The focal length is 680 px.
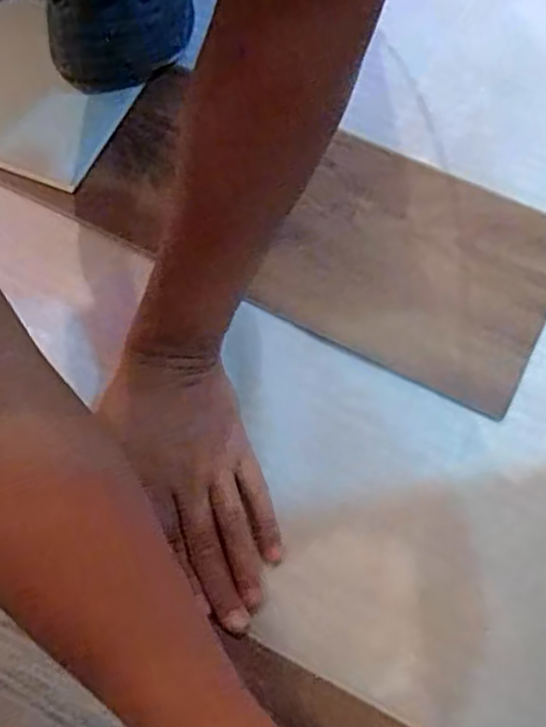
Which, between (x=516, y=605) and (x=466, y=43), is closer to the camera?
(x=516, y=605)

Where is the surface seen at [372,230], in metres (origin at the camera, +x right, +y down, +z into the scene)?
(0.079, -0.106, 0.544)

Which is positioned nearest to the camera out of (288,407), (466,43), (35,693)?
(35,693)

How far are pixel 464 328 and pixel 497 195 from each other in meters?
0.124

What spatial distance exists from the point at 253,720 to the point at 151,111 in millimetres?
471

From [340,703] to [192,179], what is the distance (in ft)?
1.038

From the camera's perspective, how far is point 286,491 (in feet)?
1.523

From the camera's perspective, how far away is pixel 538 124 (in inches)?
23.59

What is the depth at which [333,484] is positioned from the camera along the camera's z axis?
1.536 feet

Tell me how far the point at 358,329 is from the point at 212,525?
183mm

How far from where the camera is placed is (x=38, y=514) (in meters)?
0.291

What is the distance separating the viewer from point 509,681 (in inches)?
16.16

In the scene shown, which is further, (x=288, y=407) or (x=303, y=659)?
(x=288, y=407)

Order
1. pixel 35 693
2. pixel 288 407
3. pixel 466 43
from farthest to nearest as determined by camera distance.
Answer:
pixel 466 43 → pixel 288 407 → pixel 35 693

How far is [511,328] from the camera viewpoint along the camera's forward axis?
0.512m

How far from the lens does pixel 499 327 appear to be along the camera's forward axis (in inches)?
20.20

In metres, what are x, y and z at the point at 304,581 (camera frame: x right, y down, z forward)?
(0.020, 0.140, 0.443)

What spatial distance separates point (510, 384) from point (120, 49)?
41.8 cm

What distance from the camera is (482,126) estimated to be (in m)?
0.589

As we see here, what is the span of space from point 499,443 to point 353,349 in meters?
0.121

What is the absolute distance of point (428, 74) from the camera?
1.971ft

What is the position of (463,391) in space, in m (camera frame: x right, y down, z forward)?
(0.137, 0.020, 0.495)
